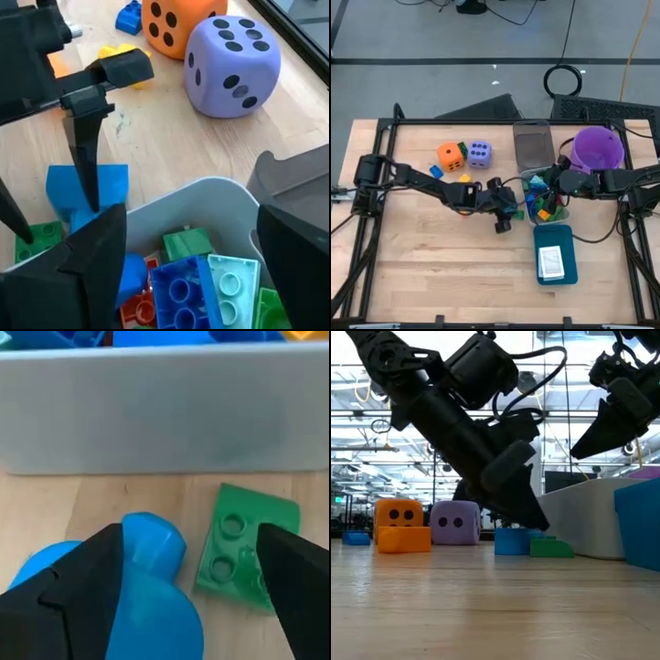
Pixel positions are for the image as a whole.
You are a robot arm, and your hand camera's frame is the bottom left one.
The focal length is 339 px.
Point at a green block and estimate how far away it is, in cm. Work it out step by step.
Pixel: (244, 550)
Edge pixels: (231, 598), (264, 494)
Apparent size = sqrt((264 - 231)**2 + (598 - 494)**2) = 109 px
True size ~ 3.9 cm
Depth = focal length * true size / apparent size = 339 * 3.9 / 109 = 12.1 cm
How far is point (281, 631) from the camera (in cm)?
11.5
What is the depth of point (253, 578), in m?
0.114
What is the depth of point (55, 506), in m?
0.133
